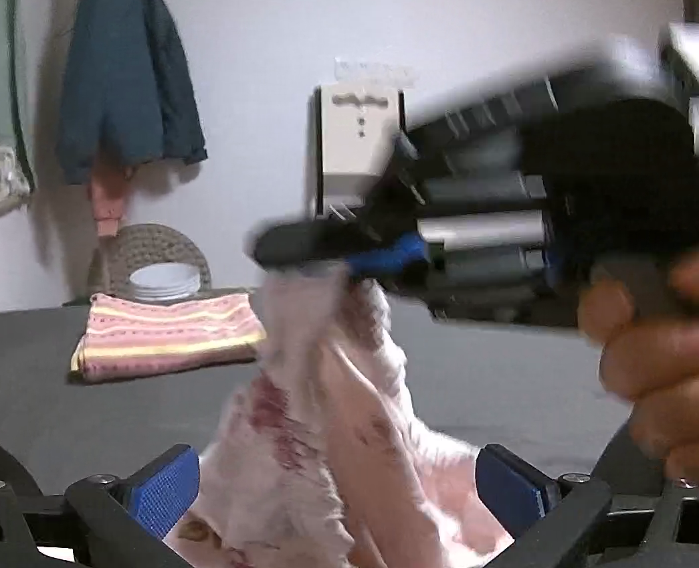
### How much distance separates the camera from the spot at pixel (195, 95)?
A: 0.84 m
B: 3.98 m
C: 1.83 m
C

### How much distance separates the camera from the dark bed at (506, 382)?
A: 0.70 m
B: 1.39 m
A

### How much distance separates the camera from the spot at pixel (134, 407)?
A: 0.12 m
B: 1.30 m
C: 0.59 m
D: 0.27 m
C

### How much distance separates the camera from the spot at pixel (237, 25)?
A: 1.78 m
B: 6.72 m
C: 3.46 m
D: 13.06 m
A

